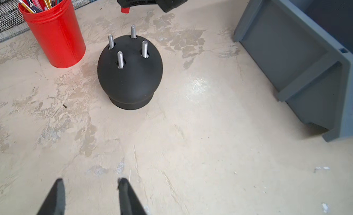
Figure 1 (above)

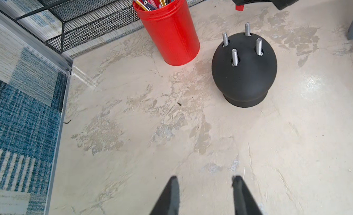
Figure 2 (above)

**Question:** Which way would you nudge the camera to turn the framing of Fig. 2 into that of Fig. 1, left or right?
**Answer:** Right.

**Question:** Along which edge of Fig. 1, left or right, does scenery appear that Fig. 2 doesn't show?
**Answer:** Right.

